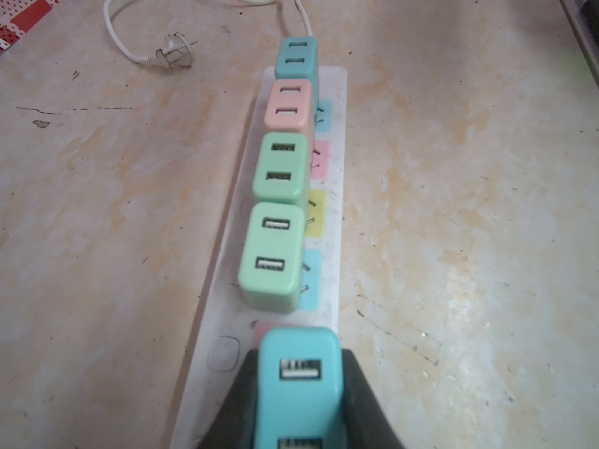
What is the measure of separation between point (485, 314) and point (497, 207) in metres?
0.078

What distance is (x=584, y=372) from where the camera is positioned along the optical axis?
0.472 ft

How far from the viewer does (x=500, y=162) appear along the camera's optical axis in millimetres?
206

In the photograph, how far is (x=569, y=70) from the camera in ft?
0.801

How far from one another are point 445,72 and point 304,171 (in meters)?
0.232

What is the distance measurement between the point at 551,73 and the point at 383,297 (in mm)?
275

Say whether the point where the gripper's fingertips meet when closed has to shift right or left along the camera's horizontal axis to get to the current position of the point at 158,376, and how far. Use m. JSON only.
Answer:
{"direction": "left", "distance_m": 0.089}

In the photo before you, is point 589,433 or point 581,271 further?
point 581,271

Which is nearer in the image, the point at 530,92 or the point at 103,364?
the point at 103,364

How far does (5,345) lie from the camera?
17.7 centimetres

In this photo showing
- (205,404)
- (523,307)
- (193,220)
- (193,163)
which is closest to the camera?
(205,404)

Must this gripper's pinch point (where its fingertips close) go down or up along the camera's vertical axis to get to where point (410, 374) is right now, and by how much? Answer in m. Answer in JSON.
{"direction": "down", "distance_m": 0.033}

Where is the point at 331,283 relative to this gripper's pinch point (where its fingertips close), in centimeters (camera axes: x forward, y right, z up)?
(5.3, 1.9, 1.8)

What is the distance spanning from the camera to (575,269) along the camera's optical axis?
167 mm

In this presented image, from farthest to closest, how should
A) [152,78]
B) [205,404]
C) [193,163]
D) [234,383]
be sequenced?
[152,78], [193,163], [205,404], [234,383]

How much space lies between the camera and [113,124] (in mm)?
264

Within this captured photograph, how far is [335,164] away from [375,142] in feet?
0.221

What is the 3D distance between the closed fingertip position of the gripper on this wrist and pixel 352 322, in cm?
7.9

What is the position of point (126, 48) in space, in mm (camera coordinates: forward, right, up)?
(313, -216, 205)

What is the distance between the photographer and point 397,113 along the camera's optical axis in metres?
0.238

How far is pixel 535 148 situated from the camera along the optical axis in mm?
209

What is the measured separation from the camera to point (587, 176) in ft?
0.638

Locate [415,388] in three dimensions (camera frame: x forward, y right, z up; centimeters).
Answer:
(14.8, 6.7, -8.9)

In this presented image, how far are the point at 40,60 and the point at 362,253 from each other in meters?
0.465

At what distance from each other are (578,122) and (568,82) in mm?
50

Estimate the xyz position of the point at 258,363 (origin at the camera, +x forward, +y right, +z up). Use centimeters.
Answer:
(7.4, -1.2, -3.8)

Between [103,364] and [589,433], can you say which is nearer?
[589,433]
